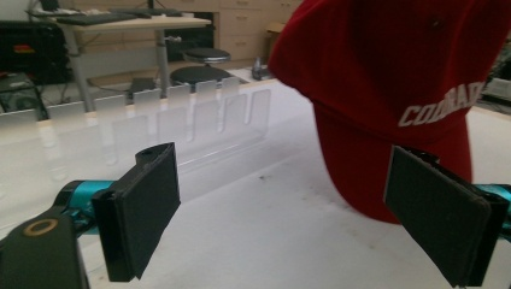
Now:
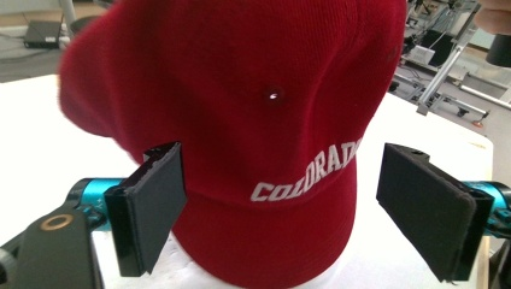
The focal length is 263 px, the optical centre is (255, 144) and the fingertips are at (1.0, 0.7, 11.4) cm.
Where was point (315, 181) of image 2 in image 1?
[448, 112]
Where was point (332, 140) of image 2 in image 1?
[462, 79]
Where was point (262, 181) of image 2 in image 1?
[411, 105]
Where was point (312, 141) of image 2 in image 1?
[452, 72]
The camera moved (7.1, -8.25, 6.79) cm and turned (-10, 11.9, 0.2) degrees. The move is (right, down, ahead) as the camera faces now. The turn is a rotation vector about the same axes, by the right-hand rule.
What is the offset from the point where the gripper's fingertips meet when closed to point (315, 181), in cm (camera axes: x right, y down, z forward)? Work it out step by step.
Match in image 1: (448, 112)
Lens distortion: small
Corrected for the turn = (448, 112) rotated by (10, -11.9, -0.2) degrees = (379, 70)
Disparity in y = 70 − 181 = -111 px
Pixels from centre = 70 − 144 = -74 px
Depth = (focal length × move down − pixels from centre × move ahead) / disparity = (263 × (-8.25) − (-74) × 6.79) / (-111) = (-2169.75 − (-502.46)) / (-111) = -1667.29 / (-111) = 15.0 cm
Right of the camera = (x − centre x) × depth / focal length = (315 − 255) × 15.0 / 263 = 3.4 cm
Down from the camera = (y − centre y) × depth / focal length = (181 − 144) × 15.0 / 263 = 2.1 cm
From the fingertips = (right, down, depth) − fingertips = (3.4, 2.1, 15.0) − (1.0, 0.7, 11.4) = (2.4, 1.4, 3.6) cm
Is that point where the fingertips would close? no
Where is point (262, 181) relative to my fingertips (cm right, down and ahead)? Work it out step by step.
Match in image 1: (411, 105)
Lens distortion: small
Corrected for the turn = (411, 105) rotated by (10, -11.9, -0.2) degrees = (349, 62)
Disparity in y = 62 − 181 = -119 px
Pixels from centre = 62 − 144 = -82 px
Depth = (focal length × move down − pixels from centre × move ahead) / disparity = (263 × (-8.25) − (-82) × 6.79) / (-119) = (-2169.75 − (-556.78)) / (-119) = -1612.97 / (-119) = 13.6 cm
Right of the camera = (x − centre x) × depth / focal length = (262 − 255) × 13.6 / 263 = 0.4 cm
Down from the camera = (y − centre y) × depth / focal length = (181 − 144) × 13.6 / 263 = 1.9 cm
From the fingertips = (right, down, depth) − fingertips = (0.4, 1.9, 13.6) − (1.0, 0.7, 11.4) = (-0.6, 1.2, 2.2) cm
Is that point where the fingertips would close? no
